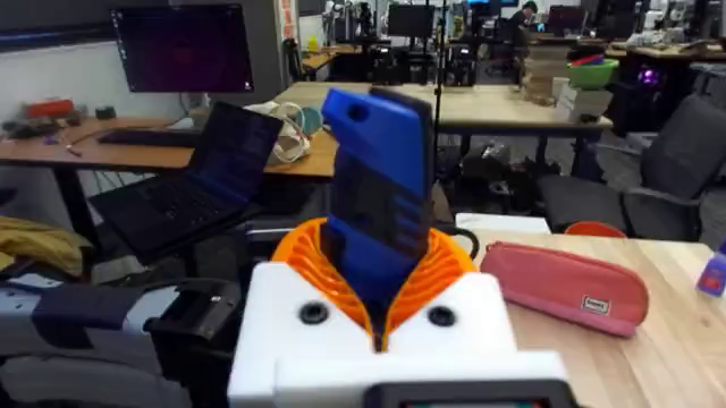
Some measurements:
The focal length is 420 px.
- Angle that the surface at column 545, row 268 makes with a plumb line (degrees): 22
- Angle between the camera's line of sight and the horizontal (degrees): 26
